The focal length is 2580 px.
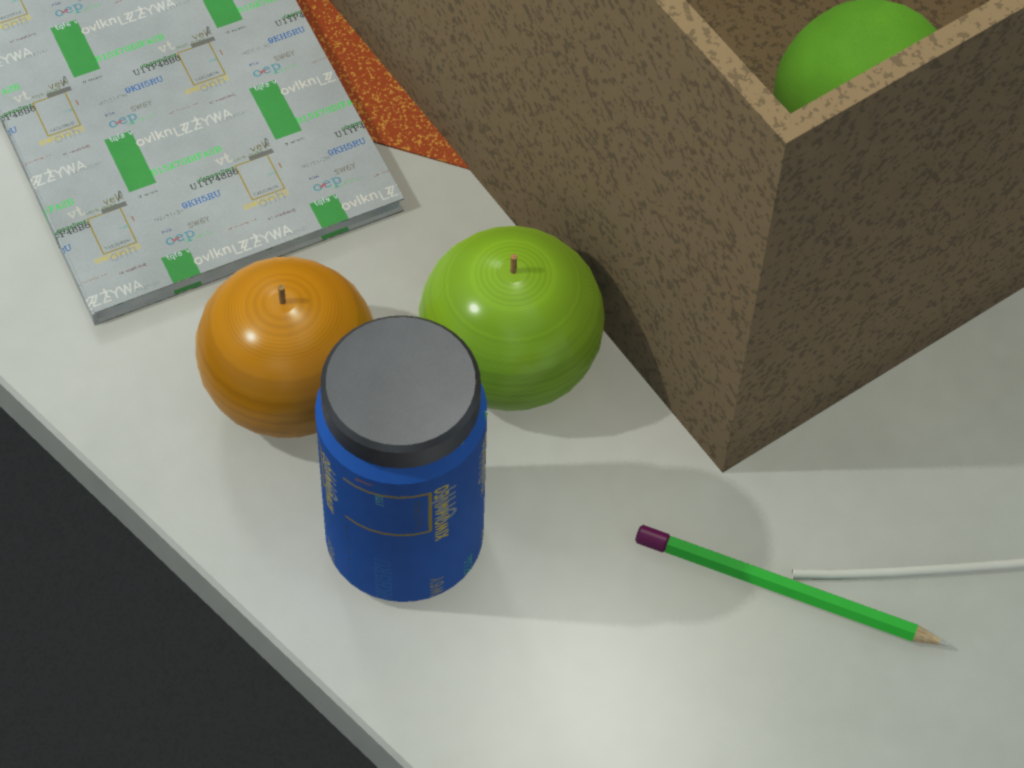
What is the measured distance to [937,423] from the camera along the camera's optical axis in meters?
1.040

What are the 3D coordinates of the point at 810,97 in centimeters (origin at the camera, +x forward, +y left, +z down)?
(104.7, -12.1, -11.6)

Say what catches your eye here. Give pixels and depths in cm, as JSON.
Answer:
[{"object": "jar", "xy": [402, 457], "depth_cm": 89.5}]

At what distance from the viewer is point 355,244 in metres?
1.078

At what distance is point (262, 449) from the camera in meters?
1.026

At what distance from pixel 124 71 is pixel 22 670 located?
708mm

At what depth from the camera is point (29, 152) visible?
1087 mm

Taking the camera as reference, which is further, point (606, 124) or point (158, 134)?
point (158, 134)

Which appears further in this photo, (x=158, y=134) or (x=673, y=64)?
(x=158, y=134)

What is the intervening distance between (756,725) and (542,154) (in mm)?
239

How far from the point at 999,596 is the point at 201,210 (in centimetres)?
36.1

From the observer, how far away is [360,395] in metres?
0.902

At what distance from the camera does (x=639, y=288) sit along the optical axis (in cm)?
100.4

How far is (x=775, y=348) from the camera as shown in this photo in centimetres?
96.2

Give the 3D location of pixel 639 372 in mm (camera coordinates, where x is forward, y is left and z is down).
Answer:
(1048, -52, -5)

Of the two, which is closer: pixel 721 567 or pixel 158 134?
pixel 721 567

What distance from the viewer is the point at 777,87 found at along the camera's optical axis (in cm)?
106.7

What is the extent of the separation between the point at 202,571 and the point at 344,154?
199mm
